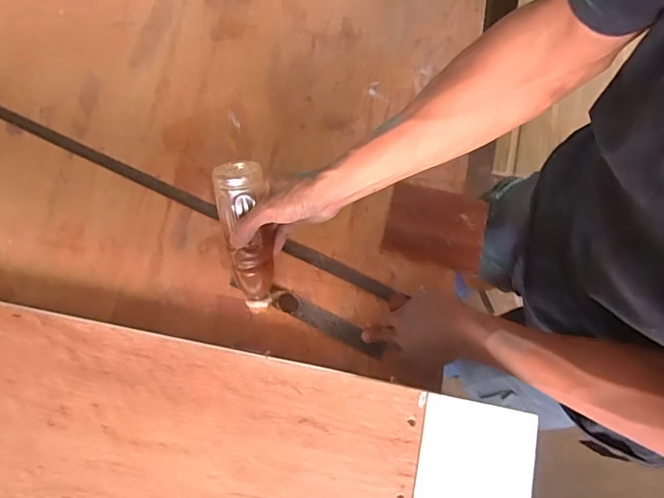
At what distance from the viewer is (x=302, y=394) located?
41.5cm

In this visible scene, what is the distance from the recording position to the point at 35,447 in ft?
1.349

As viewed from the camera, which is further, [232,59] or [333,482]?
[232,59]

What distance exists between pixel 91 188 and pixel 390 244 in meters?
0.447

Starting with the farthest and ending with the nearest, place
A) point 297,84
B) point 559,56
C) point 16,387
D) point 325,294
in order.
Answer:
point 297,84 > point 325,294 > point 16,387 > point 559,56

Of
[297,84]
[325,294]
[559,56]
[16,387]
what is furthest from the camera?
[297,84]

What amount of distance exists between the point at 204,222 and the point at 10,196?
0.292 metres

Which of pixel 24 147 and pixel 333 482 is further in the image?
pixel 24 147

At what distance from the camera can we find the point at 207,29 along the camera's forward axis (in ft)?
2.530

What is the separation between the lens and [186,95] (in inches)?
29.08

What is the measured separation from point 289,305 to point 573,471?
3.868 ft

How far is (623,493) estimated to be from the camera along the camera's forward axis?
51.74 inches

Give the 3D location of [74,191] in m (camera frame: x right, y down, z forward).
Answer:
(-0.380, -0.085, 0.704)

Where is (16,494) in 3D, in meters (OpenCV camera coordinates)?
(-0.265, 0.207, 0.402)

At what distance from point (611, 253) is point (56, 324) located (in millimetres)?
485

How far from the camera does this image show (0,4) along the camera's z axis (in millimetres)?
795

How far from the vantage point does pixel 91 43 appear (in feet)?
2.539

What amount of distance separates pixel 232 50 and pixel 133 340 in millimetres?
508

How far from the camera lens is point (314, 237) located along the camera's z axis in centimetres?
67.5

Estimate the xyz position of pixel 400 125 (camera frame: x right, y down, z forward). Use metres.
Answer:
(0.067, -0.121, 0.468)

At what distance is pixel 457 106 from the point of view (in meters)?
0.432

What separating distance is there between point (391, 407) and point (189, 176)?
1.551 feet

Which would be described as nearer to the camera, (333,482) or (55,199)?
(333,482)
